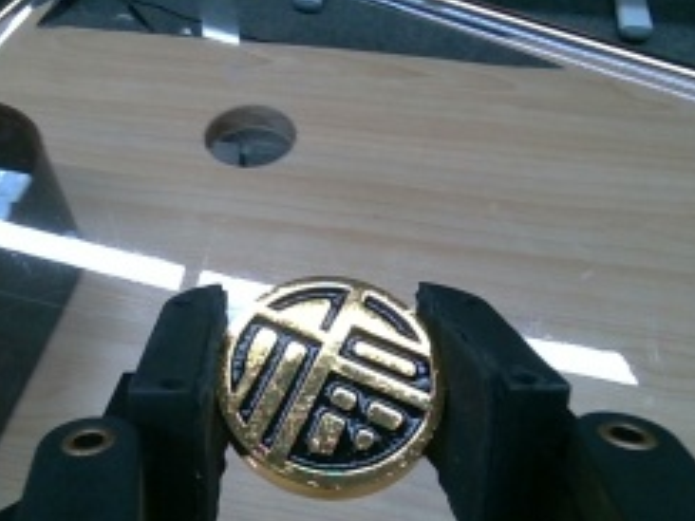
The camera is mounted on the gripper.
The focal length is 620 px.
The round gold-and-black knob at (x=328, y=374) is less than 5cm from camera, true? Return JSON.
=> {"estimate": false}
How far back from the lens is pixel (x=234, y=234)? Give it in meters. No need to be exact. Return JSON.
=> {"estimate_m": 0.29}
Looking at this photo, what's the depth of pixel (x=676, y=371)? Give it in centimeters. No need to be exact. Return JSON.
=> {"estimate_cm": 27}
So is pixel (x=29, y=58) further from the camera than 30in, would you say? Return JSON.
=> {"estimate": false}
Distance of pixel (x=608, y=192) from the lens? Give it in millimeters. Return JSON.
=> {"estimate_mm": 327}
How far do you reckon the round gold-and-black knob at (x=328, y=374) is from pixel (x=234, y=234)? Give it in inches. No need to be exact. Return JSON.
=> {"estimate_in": 8}
